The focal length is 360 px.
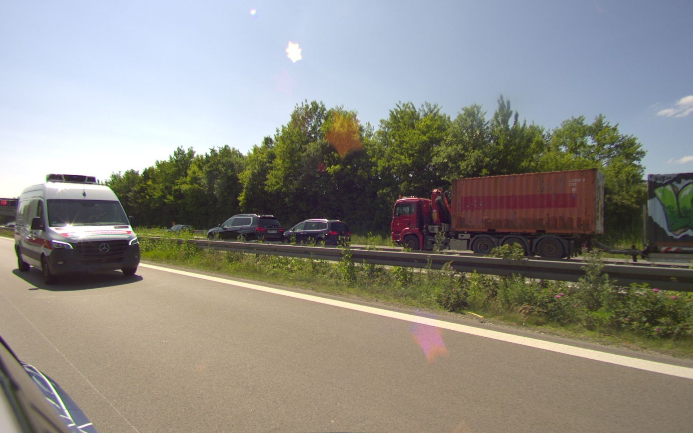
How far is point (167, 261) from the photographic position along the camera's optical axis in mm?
13372

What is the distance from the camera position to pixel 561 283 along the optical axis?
652 centimetres

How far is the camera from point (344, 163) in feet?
133

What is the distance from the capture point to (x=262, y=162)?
159ft

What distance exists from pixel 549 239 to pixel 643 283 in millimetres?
11204

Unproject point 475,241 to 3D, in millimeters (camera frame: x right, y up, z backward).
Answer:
(6493, -1218, -17378)

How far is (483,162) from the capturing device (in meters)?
27.6

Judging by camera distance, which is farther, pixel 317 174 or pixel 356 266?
pixel 317 174

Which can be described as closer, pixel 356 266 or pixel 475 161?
pixel 356 266

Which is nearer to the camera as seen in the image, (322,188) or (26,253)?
(26,253)

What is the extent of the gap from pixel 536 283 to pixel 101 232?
12312mm

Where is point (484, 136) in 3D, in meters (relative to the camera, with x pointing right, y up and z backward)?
(11.54, 6.10, -28.89)

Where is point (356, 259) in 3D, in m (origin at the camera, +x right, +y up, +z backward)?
(0.37, -1.01, -8.46)

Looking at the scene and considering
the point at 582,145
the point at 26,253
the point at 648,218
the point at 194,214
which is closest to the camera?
the point at 26,253

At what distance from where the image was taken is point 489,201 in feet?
55.7

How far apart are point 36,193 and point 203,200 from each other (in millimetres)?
48141

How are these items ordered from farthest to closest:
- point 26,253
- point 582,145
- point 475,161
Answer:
1. point 582,145
2. point 475,161
3. point 26,253

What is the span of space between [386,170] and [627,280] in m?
30.1

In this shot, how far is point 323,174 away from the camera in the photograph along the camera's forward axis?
40.7 metres

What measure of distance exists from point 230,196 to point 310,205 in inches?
619

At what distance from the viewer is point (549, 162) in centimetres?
2935

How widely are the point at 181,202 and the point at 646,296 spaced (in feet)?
208

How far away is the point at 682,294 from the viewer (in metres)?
4.58
